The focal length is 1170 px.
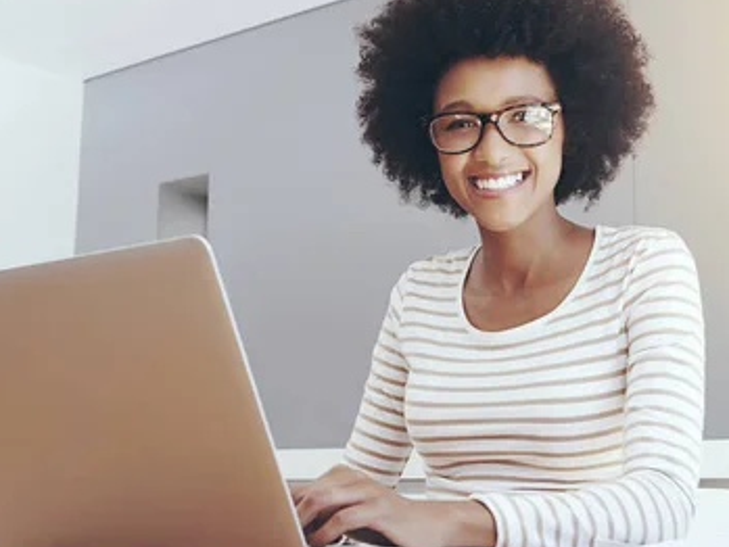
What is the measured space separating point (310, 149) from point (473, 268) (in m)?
1.93

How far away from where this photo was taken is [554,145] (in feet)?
4.75

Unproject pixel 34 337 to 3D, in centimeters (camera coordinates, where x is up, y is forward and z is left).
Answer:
(-4, 76, 21)

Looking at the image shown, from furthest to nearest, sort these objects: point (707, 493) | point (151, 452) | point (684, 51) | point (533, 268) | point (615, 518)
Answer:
point (684, 51)
point (533, 268)
point (707, 493)
point (615, 518)
point (151, 452)

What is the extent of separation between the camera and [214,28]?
367 centimetres

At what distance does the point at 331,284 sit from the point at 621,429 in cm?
205

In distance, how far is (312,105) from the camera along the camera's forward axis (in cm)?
342

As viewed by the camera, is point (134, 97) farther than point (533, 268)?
Yes

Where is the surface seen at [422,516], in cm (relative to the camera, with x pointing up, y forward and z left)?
(-18, 85, -4)

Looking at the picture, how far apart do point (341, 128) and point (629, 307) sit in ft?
7.00

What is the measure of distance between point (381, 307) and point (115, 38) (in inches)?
53.8

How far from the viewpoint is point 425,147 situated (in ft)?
5.51

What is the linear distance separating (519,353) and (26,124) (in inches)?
123

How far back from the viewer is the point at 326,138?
11.0 feet

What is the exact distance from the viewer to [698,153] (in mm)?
2573

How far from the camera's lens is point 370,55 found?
5.43 feet

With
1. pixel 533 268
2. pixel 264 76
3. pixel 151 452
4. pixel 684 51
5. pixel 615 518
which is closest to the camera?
pixel 151 452

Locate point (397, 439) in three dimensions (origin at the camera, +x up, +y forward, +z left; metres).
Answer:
(-0.21, 1.48, -0.04)

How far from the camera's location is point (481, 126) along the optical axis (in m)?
1.41

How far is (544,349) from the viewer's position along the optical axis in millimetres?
1328

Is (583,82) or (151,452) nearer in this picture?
(151,452)

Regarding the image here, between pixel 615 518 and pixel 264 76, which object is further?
pixel 264 76

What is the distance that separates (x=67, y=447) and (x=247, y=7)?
287cm
